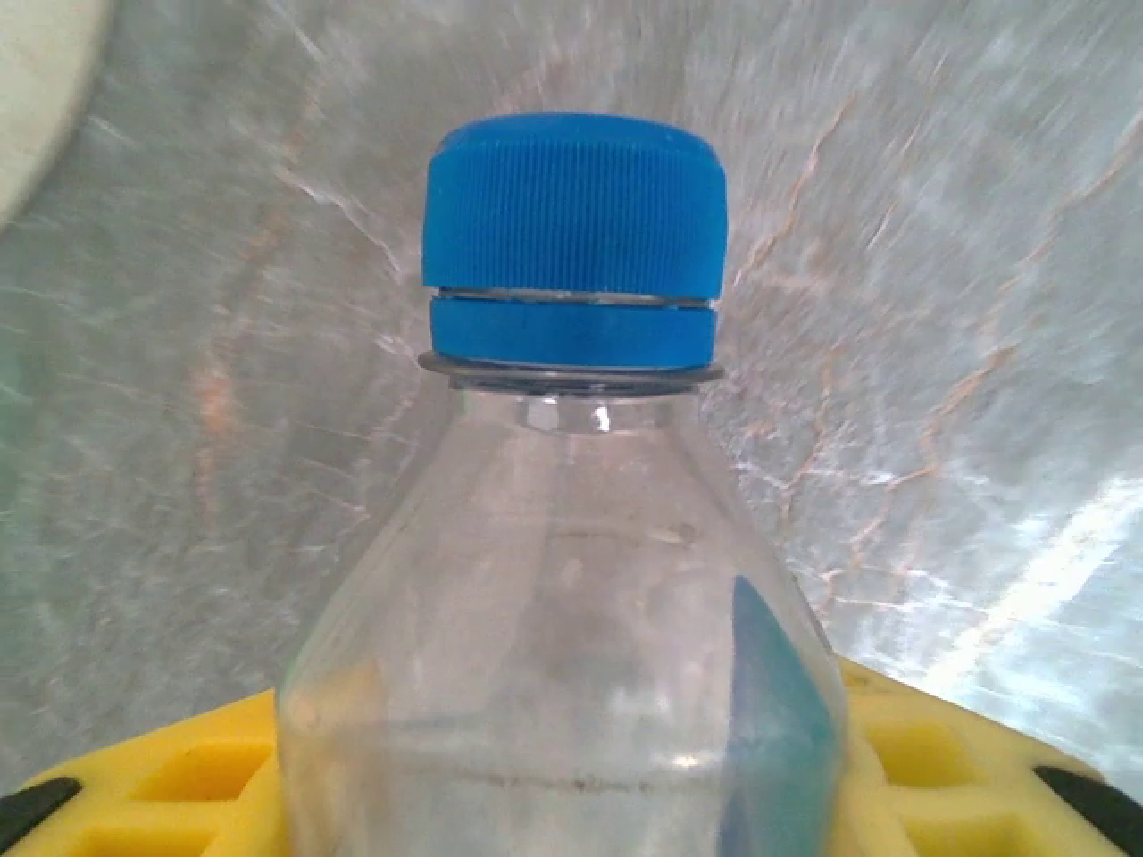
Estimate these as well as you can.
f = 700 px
If pixel rows were numbered from the bottom of the photo upward, which of the blue cap at (577,224) or the blue-labelled bottle at (568,659) would sit on a lower-numbered row?
a) the blue-labelled bottle
b) the blue cap
Answer:
a)
Viewed upside down, would the blue cap at (577,224) look lower in the photo than the blue-labelled bottle at (568,659)?
a) no
b) yes
Answer:
b)
